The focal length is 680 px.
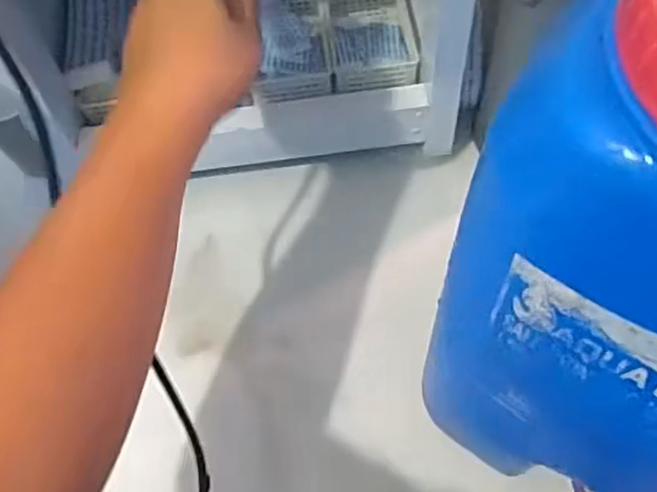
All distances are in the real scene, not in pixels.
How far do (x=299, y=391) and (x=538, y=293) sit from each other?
0.318m

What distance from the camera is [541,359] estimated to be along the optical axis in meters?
0.306

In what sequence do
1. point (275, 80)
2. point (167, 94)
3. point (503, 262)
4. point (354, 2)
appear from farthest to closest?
point (354, 2)
point (275, 80)
point (167, 94)
point (503, 262)

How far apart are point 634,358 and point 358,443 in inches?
12.44

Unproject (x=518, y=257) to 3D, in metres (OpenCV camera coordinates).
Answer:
(0.072, 0.004, 0.260)

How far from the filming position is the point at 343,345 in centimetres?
56.9

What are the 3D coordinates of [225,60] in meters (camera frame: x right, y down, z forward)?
(-0.058, -0.105, 0.375)

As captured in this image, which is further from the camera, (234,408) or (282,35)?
(282,35)

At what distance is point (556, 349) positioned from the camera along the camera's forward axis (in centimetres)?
29.1

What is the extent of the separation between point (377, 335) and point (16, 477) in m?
0.329

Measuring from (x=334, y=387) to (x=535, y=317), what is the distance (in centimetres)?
29.7

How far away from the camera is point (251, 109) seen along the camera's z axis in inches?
23.09

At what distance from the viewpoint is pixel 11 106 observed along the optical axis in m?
0.551

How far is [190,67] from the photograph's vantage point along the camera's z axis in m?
0.362

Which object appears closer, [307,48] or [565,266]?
[565,266]

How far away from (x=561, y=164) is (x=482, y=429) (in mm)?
273

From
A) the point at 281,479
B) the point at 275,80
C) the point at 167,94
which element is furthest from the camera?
the point at 275,80

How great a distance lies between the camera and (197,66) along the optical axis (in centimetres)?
36.3

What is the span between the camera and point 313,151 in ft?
1.976

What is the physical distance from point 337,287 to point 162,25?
292 mm

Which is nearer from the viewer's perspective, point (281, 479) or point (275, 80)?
point (281, 479)

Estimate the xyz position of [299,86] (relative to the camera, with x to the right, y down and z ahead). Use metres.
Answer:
(-0.026, -0.142, 0.593)

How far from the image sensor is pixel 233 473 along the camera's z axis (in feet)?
1.756
